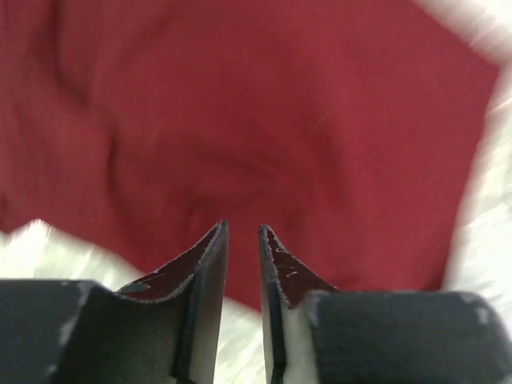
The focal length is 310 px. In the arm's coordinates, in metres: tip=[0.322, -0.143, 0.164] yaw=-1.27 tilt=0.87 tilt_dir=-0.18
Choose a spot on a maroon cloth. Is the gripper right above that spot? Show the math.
Maroon cloth: at (322, 120)
Going straight down, the gripper lands at: (171, 194)
Error right in the image: about 0.161 m
Error up in the image: about 0.071 m
Image right, in the arm's axes = (cos(yaw), sin(yaw)) = (cos(-1.27), sin(-1.27)) = (0.296, -0.955)
Image up, in the arm's axes = (-sin(yaw), cos(yaw)) = (0.955, 0.296)
Move = error right * image right + error up * image up = 0.161 * (0.296, -0.955) + 0.071 * (0.955, 0.296) = (0.115, -0.133) m
Target = tip + move = (0.322, -0.143) + (0.115, -0.133) = (0.437, -0.276) m
Length of the move = sqrt(0.115^2 + (-0.133)^2) = 0.176 m
Lined up (within 0.02 m)? 0.176 >= 0.02, so no
